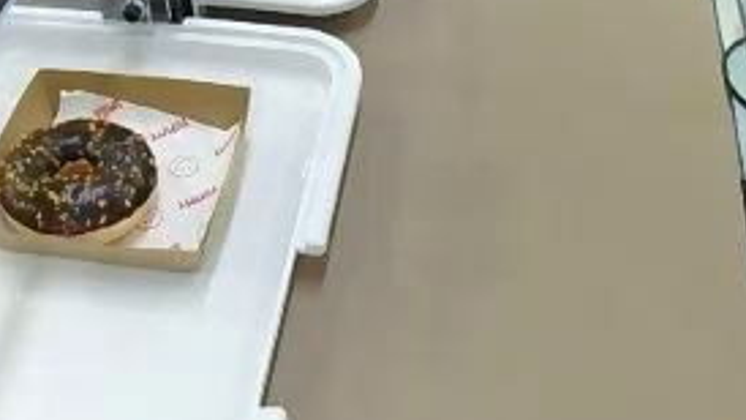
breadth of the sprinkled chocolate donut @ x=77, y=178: 9.1 centimetres
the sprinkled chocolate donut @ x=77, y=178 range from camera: 55.0 centimetres
